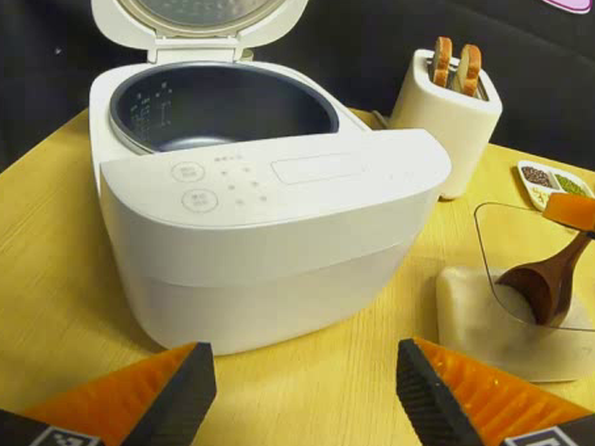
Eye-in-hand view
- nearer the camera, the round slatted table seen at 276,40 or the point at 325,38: No round slatted table in this image
- the rice cooker seen at 246,230 depth (from camera): 19.8 centimeters
- table pixel: 9,297
- which farther the point at 338,441 vs the point at 174,215: The point at 338,441
